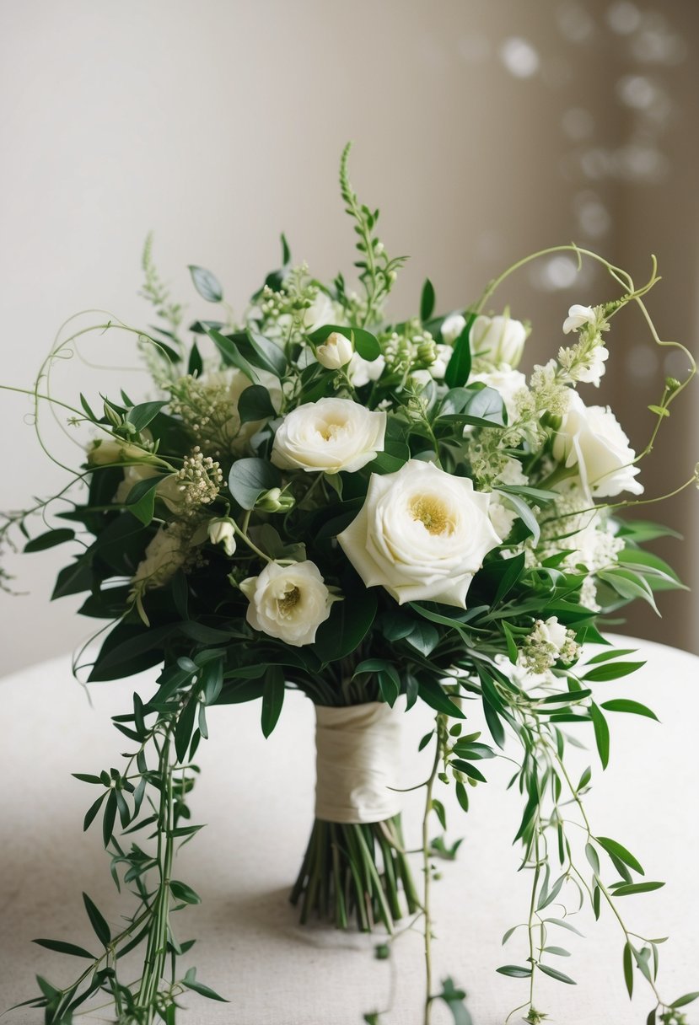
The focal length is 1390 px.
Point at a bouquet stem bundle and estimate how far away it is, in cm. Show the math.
Position in the image: (356, 874)
Edges: (298, 874), (411, 874)
Apparent size = 411 - 298 = 113 px
Actual size ≈ 6.6 cm
Distance from the camera = focal length * actual size / apparent size = 1390 * 6.6 / 113 = 81.2 cm
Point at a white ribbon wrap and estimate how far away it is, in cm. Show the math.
Position in the image: (357, 763)
Edges: (353, 821), (361, 705)
Apparent size = sqrt((361 - 353)^2 + (821 - 705)^2) = 116 px
Actual size ≈ 6.7 cm
Distance from the camera = focal length * actual size / apparent size = 1390 * 6.7 / 116 = 80.3 cm
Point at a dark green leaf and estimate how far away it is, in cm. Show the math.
Position in the image: (271, 698)
Edges: (267, 736), (276, 665)
Apparent size = sqrt((276 - 267)^2 + (736 - 665)^2) = 72 px
Actual size ≈ 3.8 cm
Distance from the camera = focal length * actual size / apparent size = 1390 * 3.8 / 72 = 73.4 cm
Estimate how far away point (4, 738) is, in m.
1.05
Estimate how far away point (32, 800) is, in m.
0.96
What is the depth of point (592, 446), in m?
0.75
